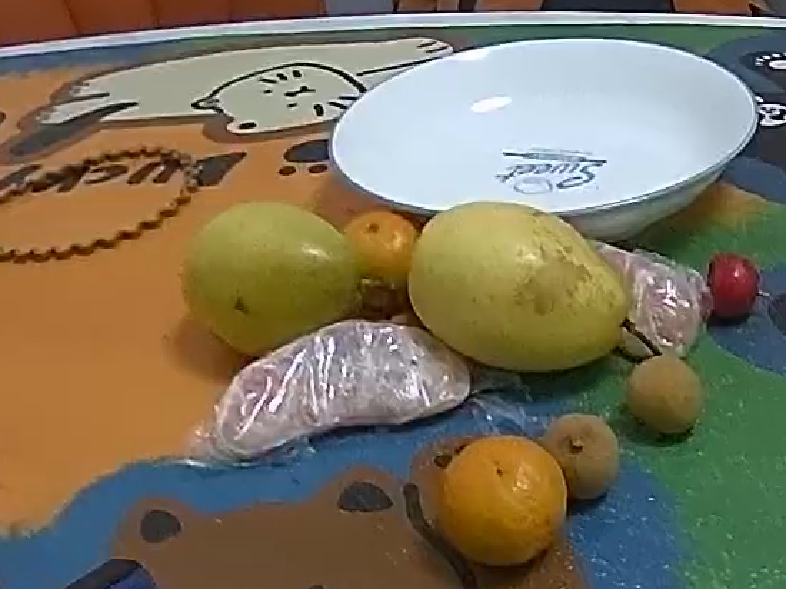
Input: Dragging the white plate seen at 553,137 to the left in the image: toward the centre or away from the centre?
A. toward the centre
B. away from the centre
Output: A
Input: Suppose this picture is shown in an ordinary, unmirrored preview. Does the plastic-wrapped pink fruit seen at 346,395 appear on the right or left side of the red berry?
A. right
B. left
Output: B
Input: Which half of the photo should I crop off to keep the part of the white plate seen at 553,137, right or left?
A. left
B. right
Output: A
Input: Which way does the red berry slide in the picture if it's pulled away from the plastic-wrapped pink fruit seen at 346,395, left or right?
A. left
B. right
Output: B
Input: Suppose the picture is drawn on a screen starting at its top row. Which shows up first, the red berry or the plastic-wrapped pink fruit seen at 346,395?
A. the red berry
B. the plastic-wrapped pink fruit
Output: A
